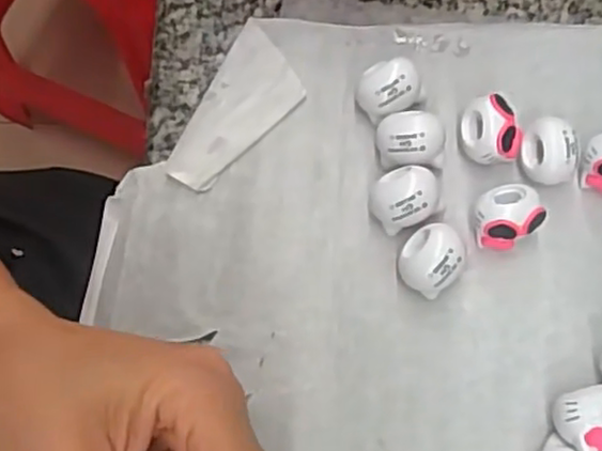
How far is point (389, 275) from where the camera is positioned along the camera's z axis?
0.876ft

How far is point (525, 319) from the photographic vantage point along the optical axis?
0.260 metres

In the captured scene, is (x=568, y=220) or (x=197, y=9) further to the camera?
(x=197, y=9)

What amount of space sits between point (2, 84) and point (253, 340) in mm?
915

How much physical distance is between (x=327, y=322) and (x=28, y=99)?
0.913 meters

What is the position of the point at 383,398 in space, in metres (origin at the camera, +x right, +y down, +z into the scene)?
(0.029, 0.061, 0.253)

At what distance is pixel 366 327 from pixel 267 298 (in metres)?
0.037

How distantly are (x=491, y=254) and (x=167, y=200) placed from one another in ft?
0.409

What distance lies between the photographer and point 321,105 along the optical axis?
29.0 cm

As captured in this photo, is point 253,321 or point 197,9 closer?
point 253,321

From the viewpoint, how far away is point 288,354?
0.838 ft

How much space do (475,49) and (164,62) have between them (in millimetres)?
127

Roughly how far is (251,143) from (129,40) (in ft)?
1.616

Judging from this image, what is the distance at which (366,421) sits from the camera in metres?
0.250

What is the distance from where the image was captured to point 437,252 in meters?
0.250

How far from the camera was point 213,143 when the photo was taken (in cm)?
27.6

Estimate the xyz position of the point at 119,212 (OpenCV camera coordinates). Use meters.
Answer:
(-0.069, -0.005, 0.278)

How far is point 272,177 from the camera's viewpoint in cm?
27.7

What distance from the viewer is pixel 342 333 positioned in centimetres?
25.9

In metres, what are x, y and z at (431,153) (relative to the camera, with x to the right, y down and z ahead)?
(0.048, -0.027, 0.264)

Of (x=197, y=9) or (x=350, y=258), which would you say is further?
(x=197, y=9)
